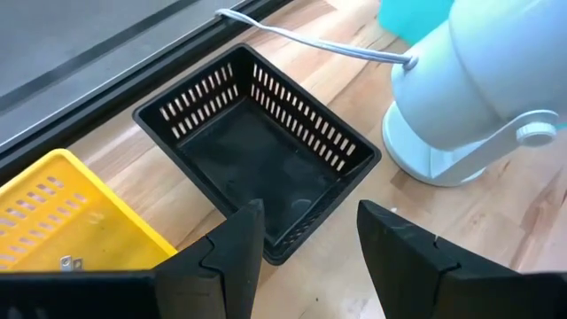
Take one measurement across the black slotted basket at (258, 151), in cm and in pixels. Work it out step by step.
Real size: about 11.4 cm
Opposite edges: (203, 193), (305, 90)
Apparent size = sqrt((305 - 203)^2 + (193 - 90)^2) = 145 px
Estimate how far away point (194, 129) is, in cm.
26.6
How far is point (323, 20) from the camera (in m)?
0.350
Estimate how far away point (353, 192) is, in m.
0.255
